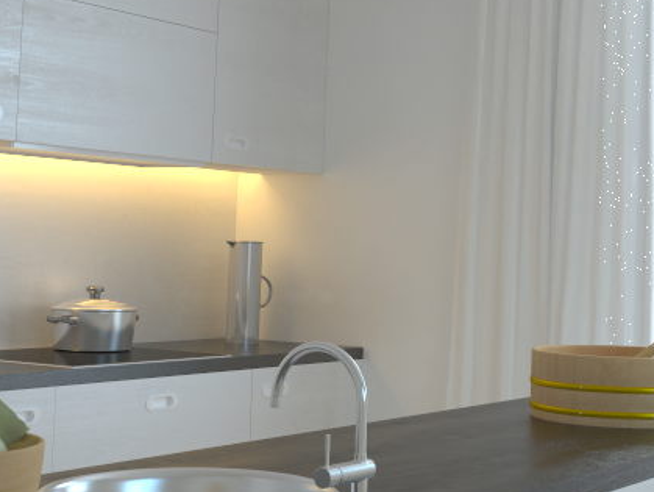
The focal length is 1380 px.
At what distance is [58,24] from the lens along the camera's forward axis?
392cm

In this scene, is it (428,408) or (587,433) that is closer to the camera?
(587,433)

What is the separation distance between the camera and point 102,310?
426 cm

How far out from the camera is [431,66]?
468cm

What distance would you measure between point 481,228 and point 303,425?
2.82 feet

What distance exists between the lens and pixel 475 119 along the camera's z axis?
449 cm

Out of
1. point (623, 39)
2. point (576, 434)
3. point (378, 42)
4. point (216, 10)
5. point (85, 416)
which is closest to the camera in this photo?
point (576, 434)

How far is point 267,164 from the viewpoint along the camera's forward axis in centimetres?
469

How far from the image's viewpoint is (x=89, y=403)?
3.79 meters

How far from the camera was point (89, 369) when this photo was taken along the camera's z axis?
3787 mm

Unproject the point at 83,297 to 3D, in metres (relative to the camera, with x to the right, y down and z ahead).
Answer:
(-0.78, 0.16, 4.57)

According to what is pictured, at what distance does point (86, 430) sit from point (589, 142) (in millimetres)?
1716

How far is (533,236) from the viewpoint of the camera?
4.37 metres

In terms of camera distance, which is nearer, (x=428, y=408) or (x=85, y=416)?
(x=85, y=416)

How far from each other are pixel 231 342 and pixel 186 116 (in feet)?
2.98

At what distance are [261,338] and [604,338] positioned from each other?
1412 millimetres

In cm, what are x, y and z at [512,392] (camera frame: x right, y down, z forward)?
(59, 46, 437)

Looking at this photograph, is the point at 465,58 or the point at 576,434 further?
the point at 465,58

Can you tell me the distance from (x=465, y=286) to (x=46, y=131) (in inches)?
56.6

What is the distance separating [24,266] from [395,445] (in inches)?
88.3

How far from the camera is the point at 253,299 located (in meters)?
4.88

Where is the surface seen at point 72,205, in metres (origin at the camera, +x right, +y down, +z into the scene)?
(-0.81, -0.13, 4.52)

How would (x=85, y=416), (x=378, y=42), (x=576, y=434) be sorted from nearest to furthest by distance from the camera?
(x=576, y=434), (x=85, y=416), (x=378, y=42)
